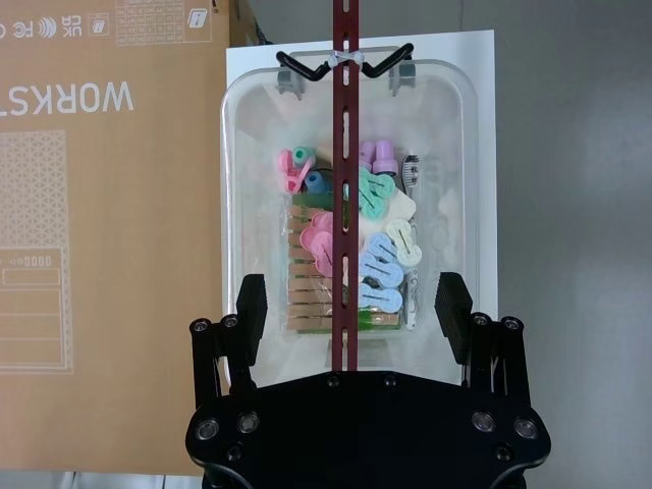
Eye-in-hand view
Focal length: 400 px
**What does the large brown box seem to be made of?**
cardboard

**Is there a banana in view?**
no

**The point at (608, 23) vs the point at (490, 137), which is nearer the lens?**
point at (490, 137)

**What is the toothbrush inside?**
a clear plastic bin

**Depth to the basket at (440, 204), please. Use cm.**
44.0

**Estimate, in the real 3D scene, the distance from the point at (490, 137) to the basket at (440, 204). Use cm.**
9.1

